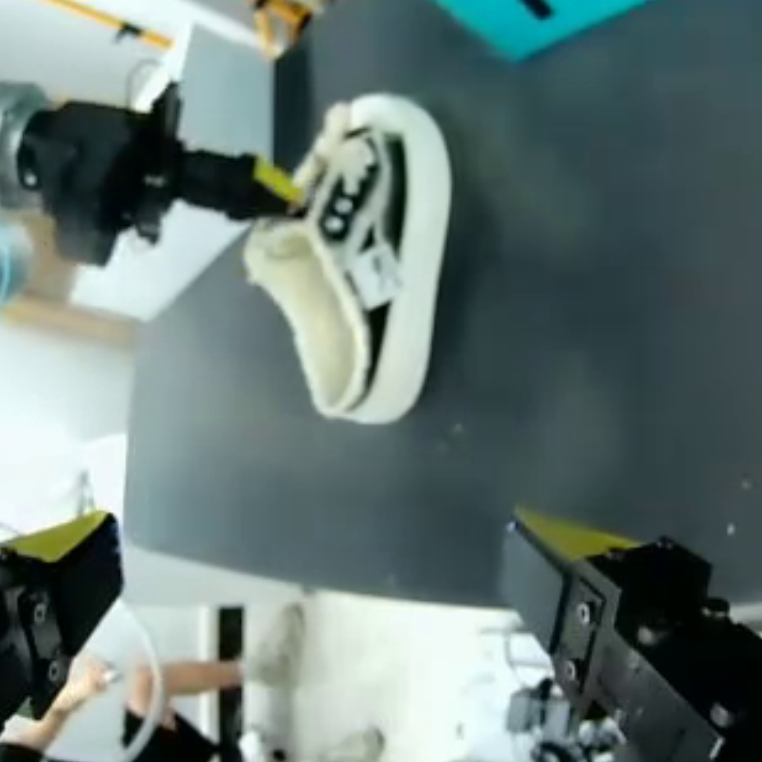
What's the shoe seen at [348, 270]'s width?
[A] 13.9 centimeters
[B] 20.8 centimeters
[A] 13.9 centimeters
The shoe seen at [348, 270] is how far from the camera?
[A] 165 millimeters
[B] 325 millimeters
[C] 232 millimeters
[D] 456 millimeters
[B] 325 millimeters
